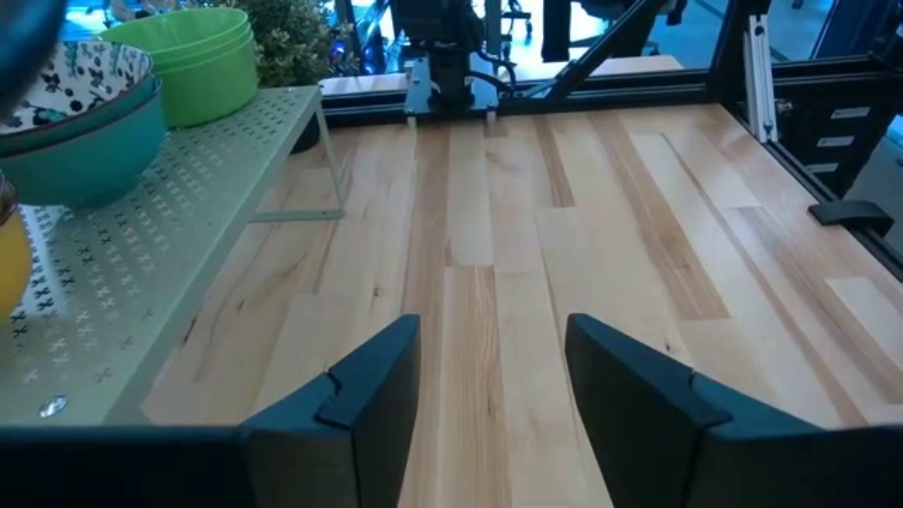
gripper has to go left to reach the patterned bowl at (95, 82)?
Yes
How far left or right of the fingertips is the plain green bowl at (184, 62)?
Left 8 in
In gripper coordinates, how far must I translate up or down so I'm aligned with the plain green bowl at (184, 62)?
Up 3 in
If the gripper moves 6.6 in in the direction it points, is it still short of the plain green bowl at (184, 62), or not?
Yes
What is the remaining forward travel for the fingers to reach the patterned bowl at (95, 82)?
9 in
